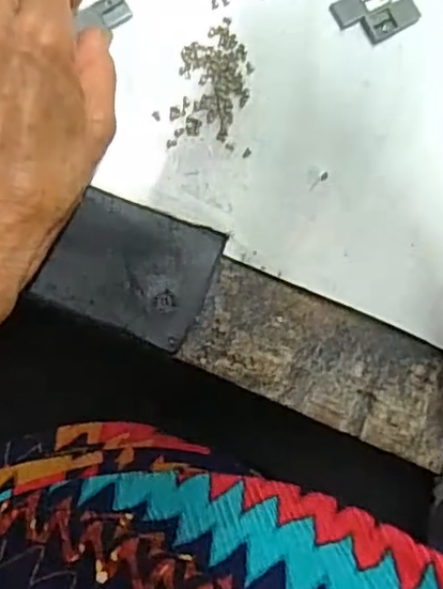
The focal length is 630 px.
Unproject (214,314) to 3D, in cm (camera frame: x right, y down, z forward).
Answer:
(-0.3, 0.9, 29.2)

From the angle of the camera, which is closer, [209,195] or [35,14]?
[35,14]

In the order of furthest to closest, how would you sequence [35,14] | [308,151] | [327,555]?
[308,151], [327,555], [35,14]

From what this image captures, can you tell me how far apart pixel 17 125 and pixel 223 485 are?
0.625 feet

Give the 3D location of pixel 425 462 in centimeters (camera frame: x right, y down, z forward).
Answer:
(9.6, 7.8, 32.0)

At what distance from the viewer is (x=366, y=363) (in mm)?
311

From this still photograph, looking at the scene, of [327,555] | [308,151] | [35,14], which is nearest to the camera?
[35,14]

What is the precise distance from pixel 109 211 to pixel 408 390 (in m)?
0.166

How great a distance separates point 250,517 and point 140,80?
0.199 m

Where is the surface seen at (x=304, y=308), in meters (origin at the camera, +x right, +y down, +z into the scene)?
(0.038, 0.006, 0.302)

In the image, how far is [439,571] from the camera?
0.252 m

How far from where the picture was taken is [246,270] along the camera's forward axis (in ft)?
0.965

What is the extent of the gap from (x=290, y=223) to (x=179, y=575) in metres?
0.152

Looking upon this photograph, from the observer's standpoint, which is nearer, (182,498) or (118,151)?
(118,151)

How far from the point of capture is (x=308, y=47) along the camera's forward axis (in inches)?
11.51

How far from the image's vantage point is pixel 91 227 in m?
0.265

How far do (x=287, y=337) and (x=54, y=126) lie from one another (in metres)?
0.148

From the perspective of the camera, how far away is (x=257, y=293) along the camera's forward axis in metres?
0.296

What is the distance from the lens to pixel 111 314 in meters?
0.271

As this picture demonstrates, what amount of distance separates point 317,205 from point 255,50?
78 mm

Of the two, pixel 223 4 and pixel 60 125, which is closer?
pixel 60 125

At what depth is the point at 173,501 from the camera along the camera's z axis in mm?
301

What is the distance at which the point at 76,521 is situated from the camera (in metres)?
0.270
